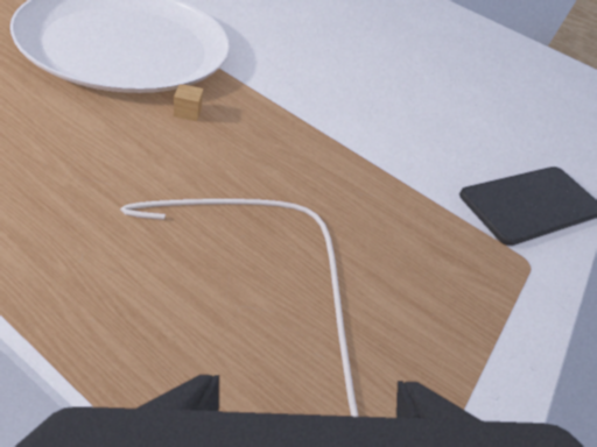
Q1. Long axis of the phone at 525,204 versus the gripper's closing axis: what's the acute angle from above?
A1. 29°

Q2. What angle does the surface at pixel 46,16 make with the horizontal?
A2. 20°

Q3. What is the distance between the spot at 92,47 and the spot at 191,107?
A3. 0.148 m

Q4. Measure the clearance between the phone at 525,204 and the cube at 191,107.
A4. 0.260 m

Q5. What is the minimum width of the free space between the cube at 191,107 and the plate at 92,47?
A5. 0.005 m

